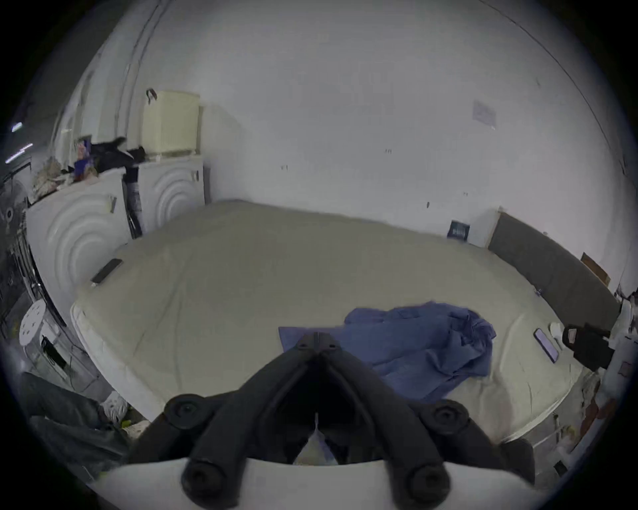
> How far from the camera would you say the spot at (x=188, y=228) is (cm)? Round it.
Around 72 cm.
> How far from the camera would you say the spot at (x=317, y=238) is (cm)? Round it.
Around 79 cm.
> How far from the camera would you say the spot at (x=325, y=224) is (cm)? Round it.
Around 97 cm.
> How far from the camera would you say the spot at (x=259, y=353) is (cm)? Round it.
Around 30 cm.
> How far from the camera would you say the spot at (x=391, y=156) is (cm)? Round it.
Around 100 cm.
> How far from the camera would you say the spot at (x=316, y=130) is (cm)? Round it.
Around 100 cm.
